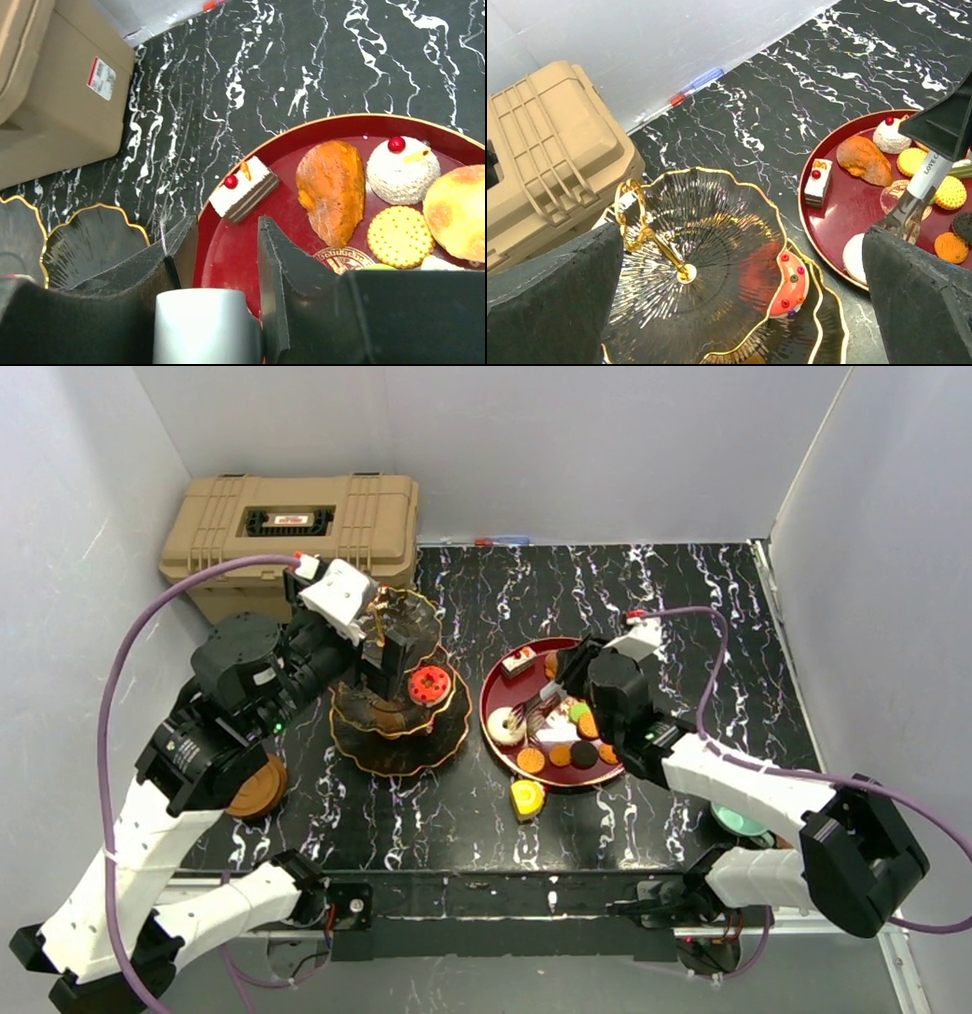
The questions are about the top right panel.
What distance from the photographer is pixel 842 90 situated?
0.703 m

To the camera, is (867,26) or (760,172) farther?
(867,26)

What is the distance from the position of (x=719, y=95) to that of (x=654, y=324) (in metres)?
0.544

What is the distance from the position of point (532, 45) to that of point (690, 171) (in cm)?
40.9

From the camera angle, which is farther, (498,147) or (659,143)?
(659,143)

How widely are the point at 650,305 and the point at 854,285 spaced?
0.315m

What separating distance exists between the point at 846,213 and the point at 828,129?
0.530 feet

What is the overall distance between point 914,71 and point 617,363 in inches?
25.80

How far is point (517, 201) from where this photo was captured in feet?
1.458

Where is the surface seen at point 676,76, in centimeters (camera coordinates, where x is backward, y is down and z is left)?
(-77.1, -19.9, 10.0)

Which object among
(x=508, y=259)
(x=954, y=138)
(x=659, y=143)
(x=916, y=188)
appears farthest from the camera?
(x=659, y=143)

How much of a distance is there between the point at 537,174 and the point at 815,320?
1.087 feet

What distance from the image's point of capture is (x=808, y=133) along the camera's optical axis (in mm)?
670

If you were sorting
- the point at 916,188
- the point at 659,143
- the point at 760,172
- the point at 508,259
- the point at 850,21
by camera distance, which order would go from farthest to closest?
1. the point at 850,21
2. the point at 659,143
3. the point at 760,172
4. the point at 508,259
5. the point at 916,188

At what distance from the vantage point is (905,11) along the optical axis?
0.773m

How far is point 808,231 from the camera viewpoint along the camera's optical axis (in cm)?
55.1

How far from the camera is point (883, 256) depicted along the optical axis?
0.406 ft

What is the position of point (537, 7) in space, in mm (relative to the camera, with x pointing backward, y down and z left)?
(-583, -250, 273)

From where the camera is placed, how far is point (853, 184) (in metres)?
0.594

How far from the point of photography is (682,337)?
27.9cm

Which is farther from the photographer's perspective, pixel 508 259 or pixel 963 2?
pixel 963 2

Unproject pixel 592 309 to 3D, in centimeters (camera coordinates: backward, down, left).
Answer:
(-12.3, 3.8, 4.1)

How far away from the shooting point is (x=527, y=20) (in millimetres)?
587
